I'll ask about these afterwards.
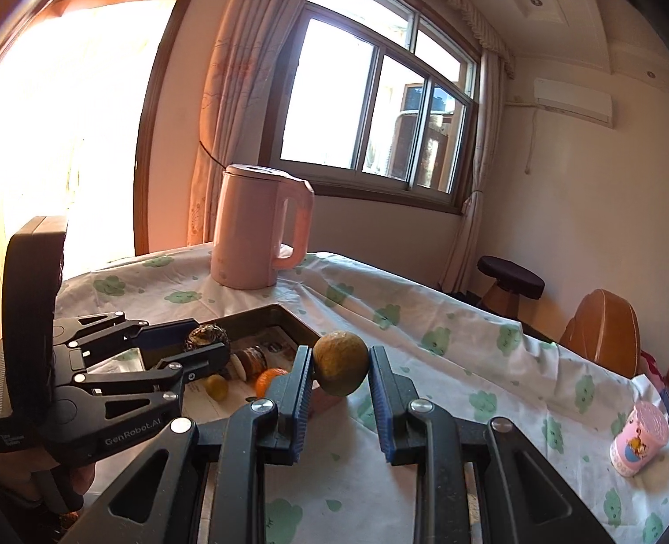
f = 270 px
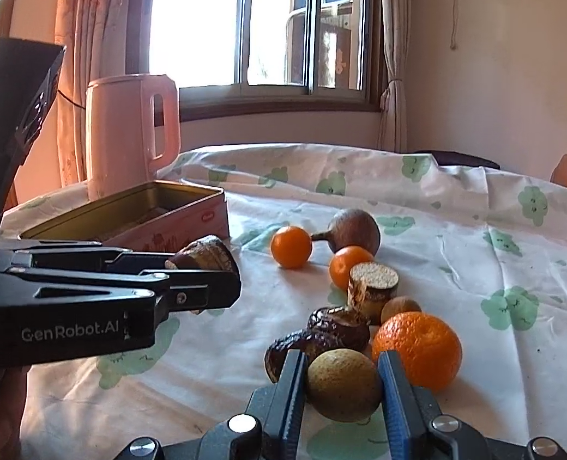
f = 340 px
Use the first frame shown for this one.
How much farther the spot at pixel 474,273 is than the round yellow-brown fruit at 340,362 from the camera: 2170 mm.
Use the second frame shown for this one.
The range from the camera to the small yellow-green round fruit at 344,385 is 93 mm.
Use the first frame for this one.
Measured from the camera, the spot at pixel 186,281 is 458 mm away.
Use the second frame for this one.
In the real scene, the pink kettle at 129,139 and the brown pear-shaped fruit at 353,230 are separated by 429 mm, point to point.
